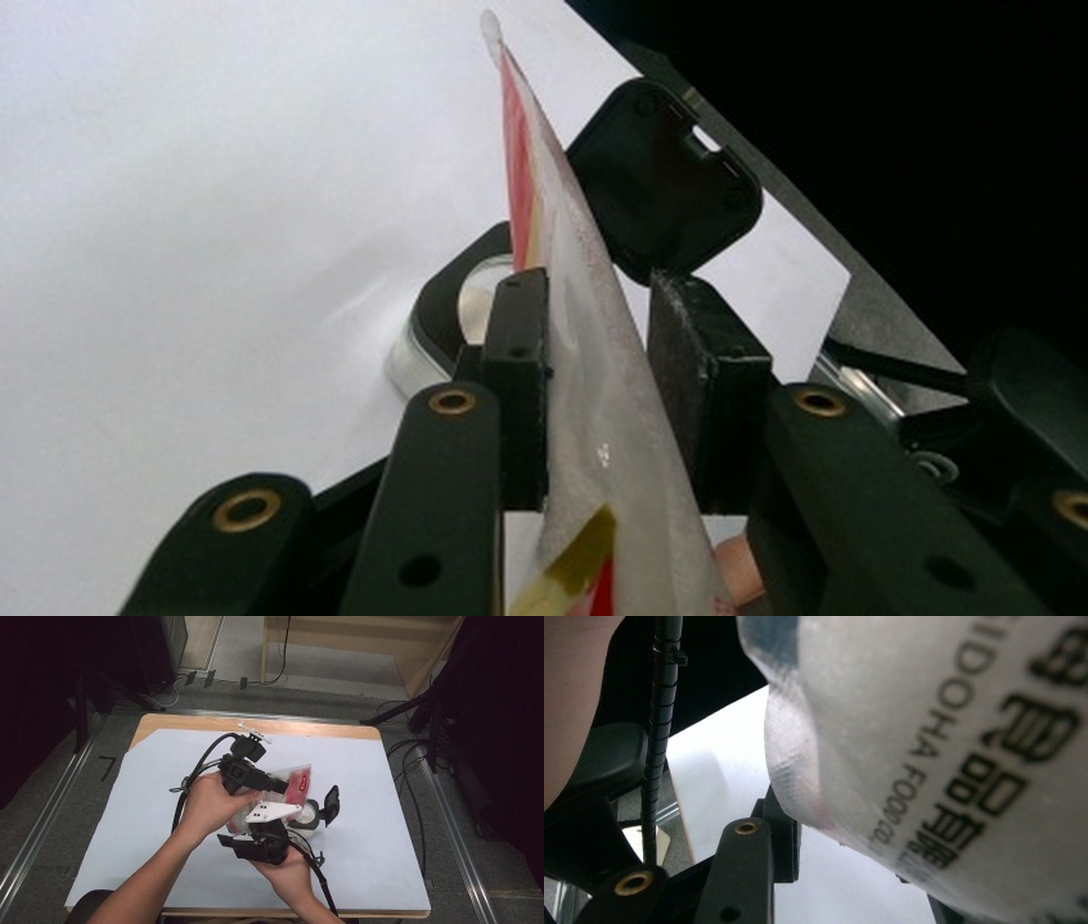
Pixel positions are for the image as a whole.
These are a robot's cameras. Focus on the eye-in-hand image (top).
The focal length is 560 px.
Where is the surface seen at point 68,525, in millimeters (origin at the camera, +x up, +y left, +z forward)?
(-84, 181, 211)

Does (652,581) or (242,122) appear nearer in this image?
(652,581)

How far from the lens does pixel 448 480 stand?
2.40 inches

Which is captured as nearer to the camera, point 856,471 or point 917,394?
point 856,471

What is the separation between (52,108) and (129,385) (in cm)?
14.2

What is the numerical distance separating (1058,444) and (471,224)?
14.59 inches

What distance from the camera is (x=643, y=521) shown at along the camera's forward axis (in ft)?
0.237

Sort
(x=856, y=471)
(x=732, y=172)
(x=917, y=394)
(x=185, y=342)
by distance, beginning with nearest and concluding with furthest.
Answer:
(x=856, y=471) → (x=732, y=172) → (x=185, y=342) → (x=917, y=394)

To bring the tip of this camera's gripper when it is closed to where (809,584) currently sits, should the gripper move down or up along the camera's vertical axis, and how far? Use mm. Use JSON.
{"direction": "down", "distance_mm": 26}

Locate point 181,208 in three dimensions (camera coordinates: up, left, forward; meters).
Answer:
(0.048, 0.176, 0.269)

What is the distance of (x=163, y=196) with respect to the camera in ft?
0.877

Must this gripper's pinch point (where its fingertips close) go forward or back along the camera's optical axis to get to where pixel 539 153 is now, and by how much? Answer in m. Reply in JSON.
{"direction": "forward", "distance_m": 0.018}

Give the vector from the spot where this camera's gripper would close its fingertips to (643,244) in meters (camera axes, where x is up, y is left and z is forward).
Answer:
(0.032, -0.032, 0.119)

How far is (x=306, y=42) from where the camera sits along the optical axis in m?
0.329

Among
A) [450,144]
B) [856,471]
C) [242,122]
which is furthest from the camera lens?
[450,144]

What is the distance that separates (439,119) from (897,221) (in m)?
1.090

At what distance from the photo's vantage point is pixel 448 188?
333 mm

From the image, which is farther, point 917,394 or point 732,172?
point 917,394

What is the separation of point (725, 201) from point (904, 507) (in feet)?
0.529

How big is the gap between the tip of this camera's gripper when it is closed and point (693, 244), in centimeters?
12.1

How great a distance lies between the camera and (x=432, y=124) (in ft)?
1.131

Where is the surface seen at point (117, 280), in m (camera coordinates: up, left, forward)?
(0.012, 0.190, 0.247)

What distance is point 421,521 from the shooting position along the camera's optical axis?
0.055m

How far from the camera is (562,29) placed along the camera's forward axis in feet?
1.387

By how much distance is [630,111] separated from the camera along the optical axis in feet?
0.674

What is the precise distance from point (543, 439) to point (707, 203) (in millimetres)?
151

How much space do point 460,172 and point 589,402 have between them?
0.279 meters
